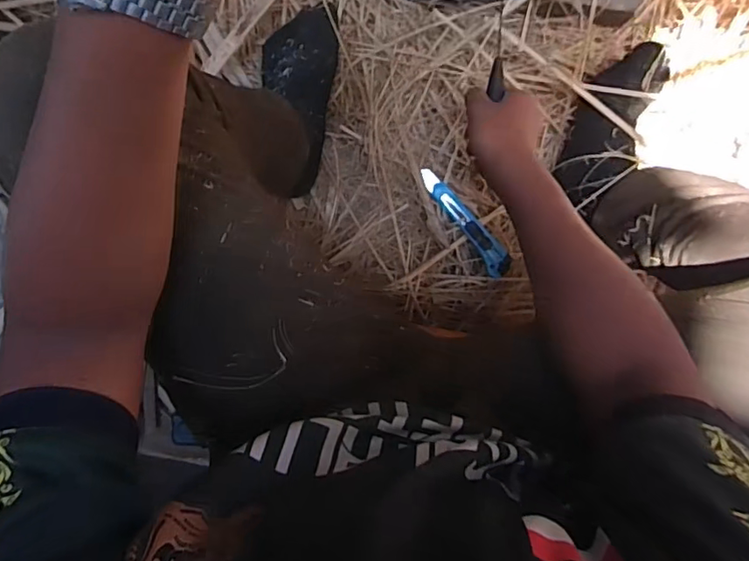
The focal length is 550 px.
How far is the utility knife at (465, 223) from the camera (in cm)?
71.1
